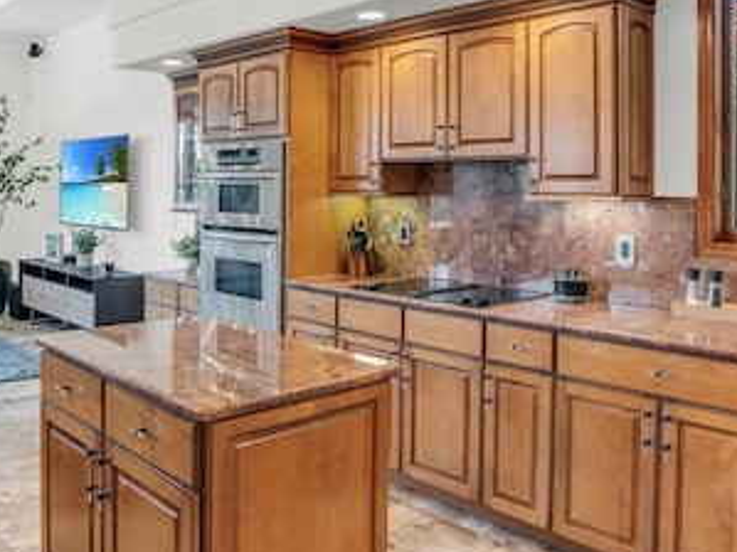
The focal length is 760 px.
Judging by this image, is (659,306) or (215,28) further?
(215,28)

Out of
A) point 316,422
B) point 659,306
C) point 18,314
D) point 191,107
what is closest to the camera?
point 316,422

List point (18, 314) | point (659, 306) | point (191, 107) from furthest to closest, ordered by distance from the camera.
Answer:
point (18, 314) > point (191, 107) > point (659, 306)

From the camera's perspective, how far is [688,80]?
134 inches

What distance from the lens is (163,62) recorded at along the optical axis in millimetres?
5053

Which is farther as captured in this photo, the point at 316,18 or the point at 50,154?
the point at 50,154

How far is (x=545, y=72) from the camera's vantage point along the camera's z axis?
3.43 m

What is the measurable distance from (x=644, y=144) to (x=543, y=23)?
0.68 m

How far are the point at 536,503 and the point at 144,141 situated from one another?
4.80 metres

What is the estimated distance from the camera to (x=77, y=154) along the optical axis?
7378 mm

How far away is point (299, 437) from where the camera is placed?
209 centimetres

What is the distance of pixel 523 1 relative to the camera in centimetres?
343

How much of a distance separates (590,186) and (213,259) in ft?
7.67

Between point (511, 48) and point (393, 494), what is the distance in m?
2.20

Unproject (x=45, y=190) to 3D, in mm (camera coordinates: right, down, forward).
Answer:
(-3741, -978, 8399)

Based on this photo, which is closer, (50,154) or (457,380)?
(457,380)

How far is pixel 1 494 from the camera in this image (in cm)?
361

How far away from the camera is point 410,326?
3644mm

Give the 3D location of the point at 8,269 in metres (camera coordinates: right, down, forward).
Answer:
(-3.92, -0.06, 7.94)

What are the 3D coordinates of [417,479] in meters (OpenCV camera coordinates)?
(0.21, 0.92, 3.71)

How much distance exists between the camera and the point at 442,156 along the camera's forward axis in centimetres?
382

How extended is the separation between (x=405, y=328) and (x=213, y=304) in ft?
5.04

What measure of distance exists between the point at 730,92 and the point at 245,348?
2348mm
